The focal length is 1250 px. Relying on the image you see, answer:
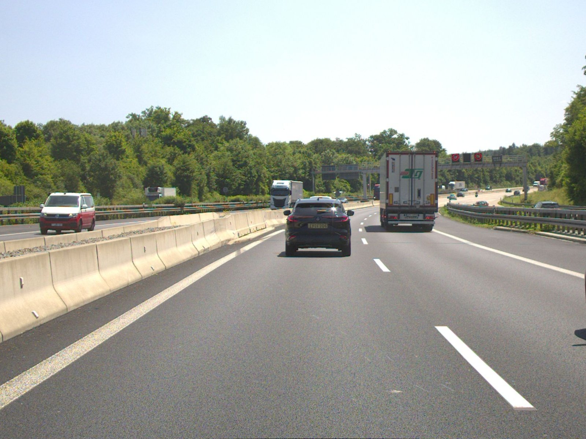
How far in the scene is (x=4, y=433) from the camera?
827 centimetres

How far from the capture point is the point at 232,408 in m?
9.31

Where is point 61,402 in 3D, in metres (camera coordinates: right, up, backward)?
(-1.73, -1.36, -9.41)

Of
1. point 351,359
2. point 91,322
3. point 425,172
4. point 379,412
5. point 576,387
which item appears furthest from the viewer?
point 425,172

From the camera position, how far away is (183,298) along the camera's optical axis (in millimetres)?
19178

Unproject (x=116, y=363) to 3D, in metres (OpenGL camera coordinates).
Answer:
(-1.67, -1.35, -11.92)

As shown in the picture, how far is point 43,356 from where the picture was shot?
12.3 m

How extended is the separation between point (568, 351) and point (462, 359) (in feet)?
4.74

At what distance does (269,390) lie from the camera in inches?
402

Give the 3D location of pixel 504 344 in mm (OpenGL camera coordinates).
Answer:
(2263, -1333, -13388)

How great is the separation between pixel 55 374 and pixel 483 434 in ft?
14.1

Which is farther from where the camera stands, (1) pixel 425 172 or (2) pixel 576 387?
(1) pixel 425 172

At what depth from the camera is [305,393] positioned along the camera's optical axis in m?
10.1

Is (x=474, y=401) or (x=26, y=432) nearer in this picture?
(x=26, y=432)

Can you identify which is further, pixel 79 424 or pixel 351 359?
pixel 351 359

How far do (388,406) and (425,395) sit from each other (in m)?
0.49

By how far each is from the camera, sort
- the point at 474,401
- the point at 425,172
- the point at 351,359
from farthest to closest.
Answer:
the point at 425,172 → the point at 351,359 → the point at 474,401

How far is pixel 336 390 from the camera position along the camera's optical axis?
33.3 feet

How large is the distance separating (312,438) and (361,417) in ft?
2.67

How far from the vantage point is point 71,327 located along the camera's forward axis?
15.1 meters

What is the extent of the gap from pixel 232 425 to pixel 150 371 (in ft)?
8.68

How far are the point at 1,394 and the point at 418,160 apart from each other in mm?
52198

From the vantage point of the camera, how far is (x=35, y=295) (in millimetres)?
15200
